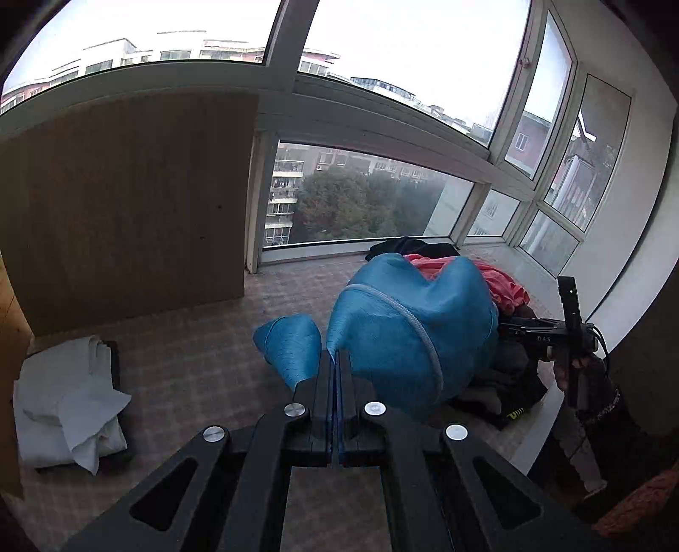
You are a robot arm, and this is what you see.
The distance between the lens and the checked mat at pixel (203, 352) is 0.417 metres.
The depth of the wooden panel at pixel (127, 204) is 0.308 metres.
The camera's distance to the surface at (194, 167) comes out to 0.345 metres.
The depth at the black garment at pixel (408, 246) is 0.829 metres.
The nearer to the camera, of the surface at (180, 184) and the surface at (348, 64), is the surface at (180, 184).
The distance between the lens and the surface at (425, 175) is 0.767 metres.
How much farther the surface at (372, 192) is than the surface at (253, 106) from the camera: 0.378 metres.
